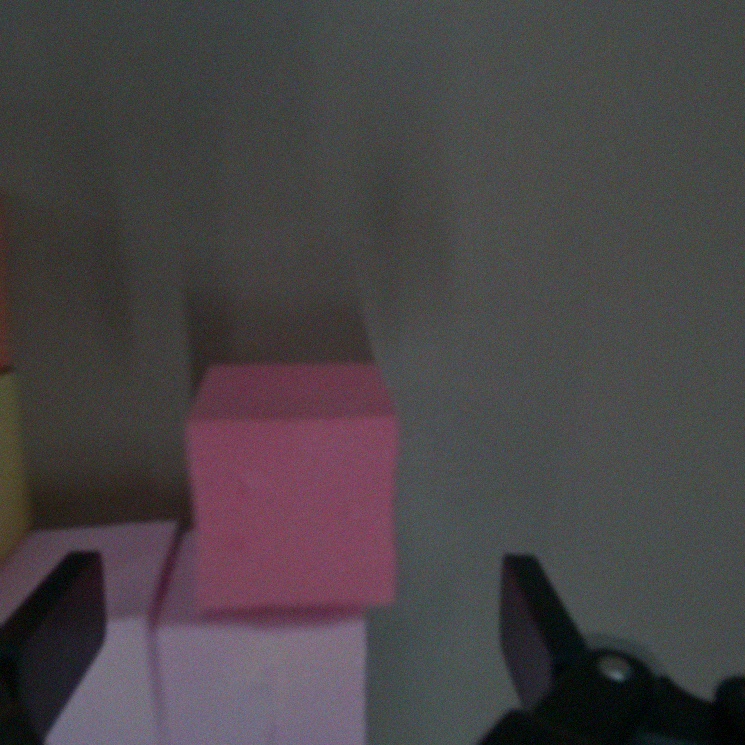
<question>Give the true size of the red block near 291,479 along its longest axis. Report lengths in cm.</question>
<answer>Approximately 8.0 cm.</answer>
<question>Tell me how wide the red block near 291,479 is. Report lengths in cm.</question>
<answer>Approximately 5.5 cm.</answer>
